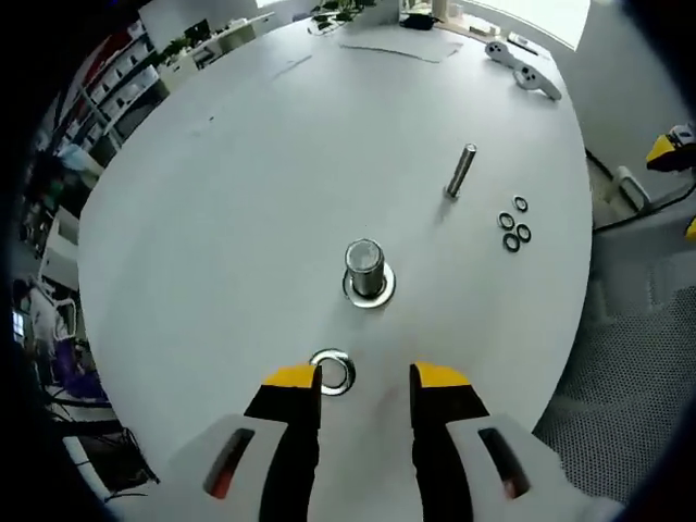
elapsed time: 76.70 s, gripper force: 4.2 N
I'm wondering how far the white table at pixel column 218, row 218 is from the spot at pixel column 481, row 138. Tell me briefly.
approx 31.2 cm
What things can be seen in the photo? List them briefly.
Table, two upright metal pins, several rings, gripper fingers, shelves, plants
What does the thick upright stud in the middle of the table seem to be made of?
It seems to be made of shiny metal.
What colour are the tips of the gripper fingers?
The tips of the gripper fingers are yellow.
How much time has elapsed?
The elapsed time is 76.70 s.
